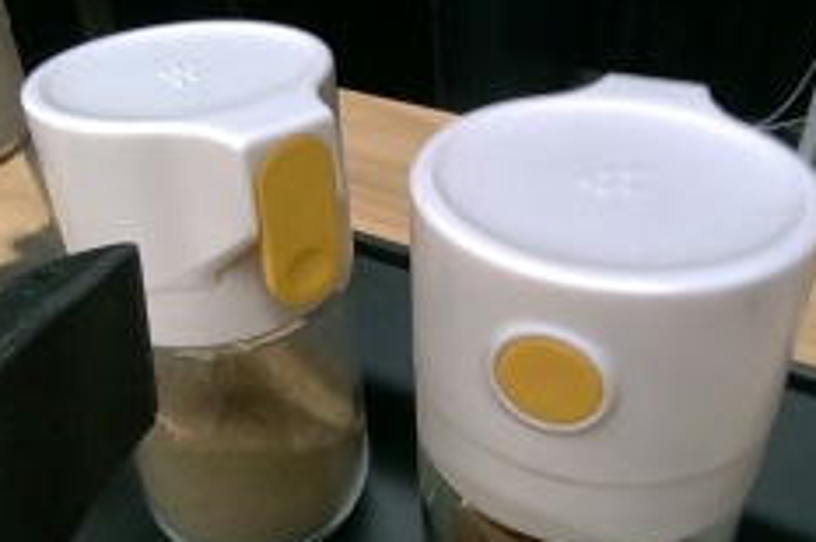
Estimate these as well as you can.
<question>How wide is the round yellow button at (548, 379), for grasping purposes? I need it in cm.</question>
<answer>It measures about 1.4cm.</answer>
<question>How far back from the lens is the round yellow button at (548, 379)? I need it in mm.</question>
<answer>Its depth is about 97mm.</answer>
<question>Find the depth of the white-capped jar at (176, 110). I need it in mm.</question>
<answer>Somewhere near 131mm.</answer>
